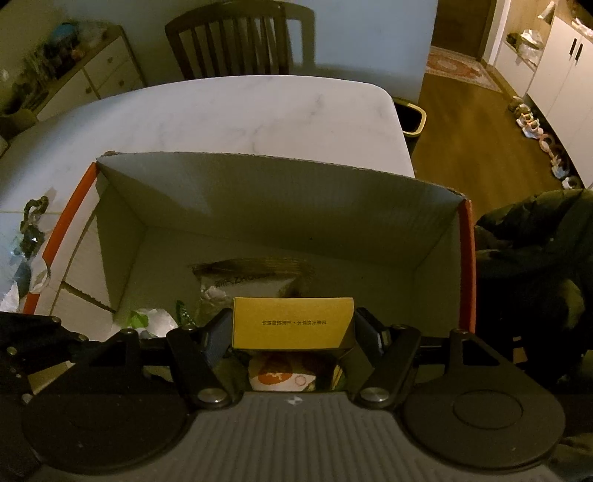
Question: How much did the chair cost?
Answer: The photo can't show that.

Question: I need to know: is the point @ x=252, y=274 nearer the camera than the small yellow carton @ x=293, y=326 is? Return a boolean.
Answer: false

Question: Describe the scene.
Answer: A black gripper holds a small yellow carton over a large open box with a few packaged items inside. Behind it are a pale table with a marble look and a slatted chair. To the right, shoes are lined up on a brown floor beside white cabinets.

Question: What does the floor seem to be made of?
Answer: It looks like wood or a wood-look material.

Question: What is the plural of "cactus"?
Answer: Cacti or cactuses.

